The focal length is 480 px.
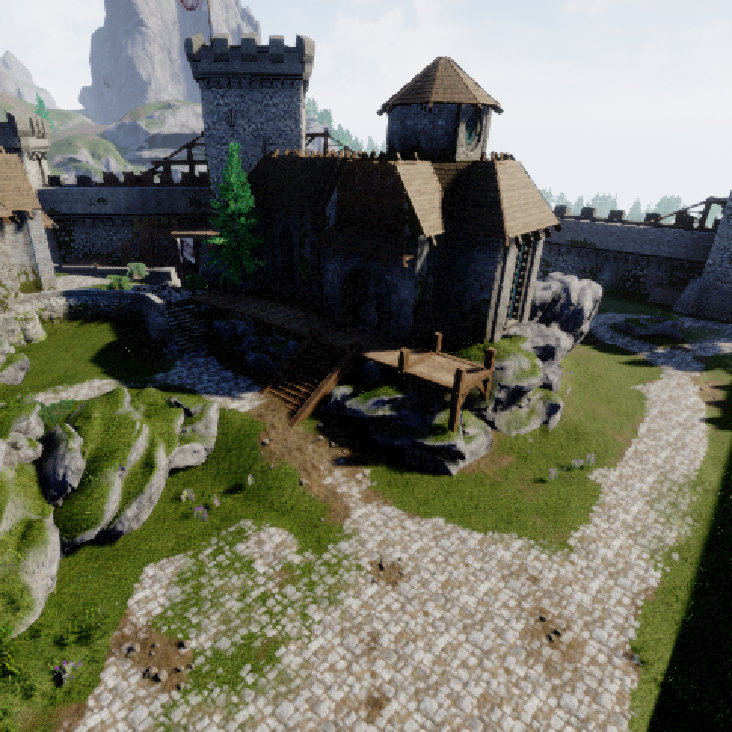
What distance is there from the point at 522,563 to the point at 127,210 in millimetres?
50833

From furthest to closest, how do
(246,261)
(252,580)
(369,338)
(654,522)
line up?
(246,261) → (369,338) → (654,522) → (252,580)

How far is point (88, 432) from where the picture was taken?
64.7 feet

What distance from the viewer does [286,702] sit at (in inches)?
511

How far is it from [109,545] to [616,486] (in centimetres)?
2176

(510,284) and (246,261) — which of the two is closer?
(510,284)

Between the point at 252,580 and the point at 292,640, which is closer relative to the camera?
the point at 292,640

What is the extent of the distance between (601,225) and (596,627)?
1892 inches

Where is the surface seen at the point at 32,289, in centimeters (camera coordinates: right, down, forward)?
(-2327, -537, 3175)

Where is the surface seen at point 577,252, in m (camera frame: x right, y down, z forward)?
(23.44, -12.68, 56.88)

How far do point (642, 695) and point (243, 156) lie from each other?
5004cm

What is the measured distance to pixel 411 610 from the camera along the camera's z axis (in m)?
16.0

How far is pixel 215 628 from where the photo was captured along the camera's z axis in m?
14.8

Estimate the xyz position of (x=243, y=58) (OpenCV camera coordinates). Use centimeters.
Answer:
(-1142, -2842, 4423)

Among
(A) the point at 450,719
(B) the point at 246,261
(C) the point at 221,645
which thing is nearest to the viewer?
(A) the point at 450,719

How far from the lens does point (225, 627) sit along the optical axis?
48.7 ft

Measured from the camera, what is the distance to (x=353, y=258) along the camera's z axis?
88.3 feet

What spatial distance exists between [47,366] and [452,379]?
75.3ft

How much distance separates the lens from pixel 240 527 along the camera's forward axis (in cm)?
1879

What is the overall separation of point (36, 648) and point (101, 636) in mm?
1743

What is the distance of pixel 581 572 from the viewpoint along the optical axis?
18064 mm

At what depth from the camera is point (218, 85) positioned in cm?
4545

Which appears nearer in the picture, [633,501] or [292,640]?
[292,640]
